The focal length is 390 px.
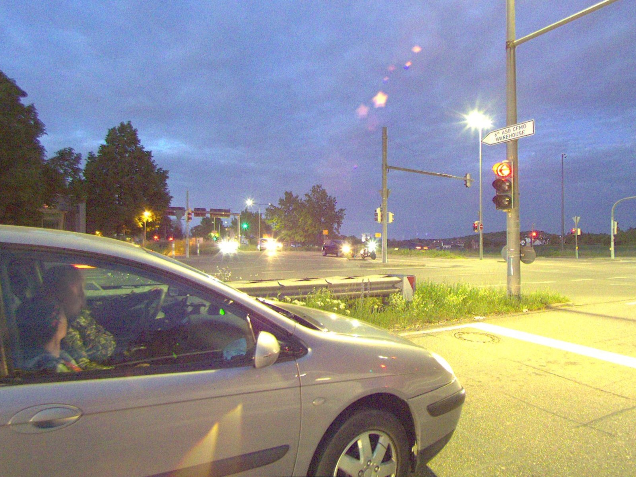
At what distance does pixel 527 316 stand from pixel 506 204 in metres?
2.79

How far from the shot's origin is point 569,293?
11532mm

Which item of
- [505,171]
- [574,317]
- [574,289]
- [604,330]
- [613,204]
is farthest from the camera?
[613,204]

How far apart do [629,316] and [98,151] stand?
143ft

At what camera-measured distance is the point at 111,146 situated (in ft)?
129

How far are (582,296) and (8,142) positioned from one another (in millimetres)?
33934

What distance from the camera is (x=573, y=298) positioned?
10.7 metres

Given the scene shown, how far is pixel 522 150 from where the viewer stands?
31.8ft

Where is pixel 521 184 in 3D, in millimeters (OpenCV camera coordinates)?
(5022, -1274, 9651)

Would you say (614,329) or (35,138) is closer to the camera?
(614,329)

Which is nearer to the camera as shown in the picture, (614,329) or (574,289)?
(614,329)

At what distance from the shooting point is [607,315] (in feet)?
26.8

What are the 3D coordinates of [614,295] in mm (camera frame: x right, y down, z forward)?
(8547, 1575, 11261)

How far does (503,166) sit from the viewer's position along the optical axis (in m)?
9.54

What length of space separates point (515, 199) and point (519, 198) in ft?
0.29

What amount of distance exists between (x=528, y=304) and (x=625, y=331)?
7.46ft

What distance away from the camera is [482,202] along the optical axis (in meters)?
32.8

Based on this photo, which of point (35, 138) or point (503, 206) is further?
point (35, 138)

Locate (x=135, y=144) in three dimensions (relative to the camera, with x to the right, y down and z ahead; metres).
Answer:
(-19.16, -9.44, 41.09)

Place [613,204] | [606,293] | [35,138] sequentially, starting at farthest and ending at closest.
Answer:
[613,204] > [35,138] > [606,293]

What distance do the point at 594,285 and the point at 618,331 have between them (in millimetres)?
8973

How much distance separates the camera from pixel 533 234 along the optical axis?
47932 mm

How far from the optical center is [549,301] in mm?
9360
